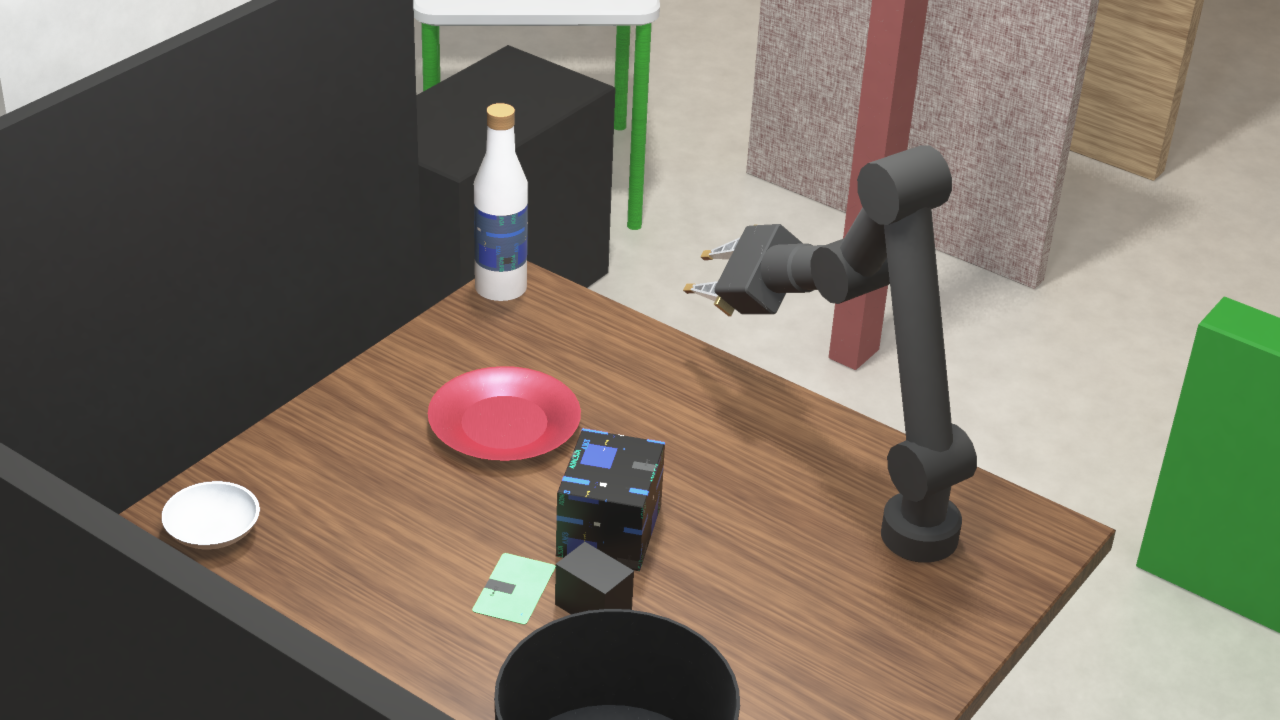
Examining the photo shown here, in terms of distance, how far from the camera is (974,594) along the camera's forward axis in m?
1.865

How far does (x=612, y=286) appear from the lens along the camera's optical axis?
3556 millimetres

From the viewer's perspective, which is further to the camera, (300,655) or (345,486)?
(345,486)

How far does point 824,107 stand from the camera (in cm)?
369.8

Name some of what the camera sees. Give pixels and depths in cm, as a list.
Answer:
- plate (504, 413): 205.4 cm
- bowl (210, 515): 190.5 cm

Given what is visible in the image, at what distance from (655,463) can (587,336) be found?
0.337m

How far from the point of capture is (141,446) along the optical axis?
7.009 ft

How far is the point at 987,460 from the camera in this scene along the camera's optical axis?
319.3 centimetres

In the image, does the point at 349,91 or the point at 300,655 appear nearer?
the point at 300,655

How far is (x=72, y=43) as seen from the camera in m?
2.453

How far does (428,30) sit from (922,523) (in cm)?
182.8

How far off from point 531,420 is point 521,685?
1.475 ft

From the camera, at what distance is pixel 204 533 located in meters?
1.884

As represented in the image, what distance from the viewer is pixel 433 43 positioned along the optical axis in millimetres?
3446

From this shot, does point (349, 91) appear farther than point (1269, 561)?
No

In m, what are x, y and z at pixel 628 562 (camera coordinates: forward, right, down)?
(1.867, -0.011, 0.194)

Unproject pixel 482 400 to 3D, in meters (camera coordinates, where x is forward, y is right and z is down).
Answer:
(2.071, -0.167, 0.043)

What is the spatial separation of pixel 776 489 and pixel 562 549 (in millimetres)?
242
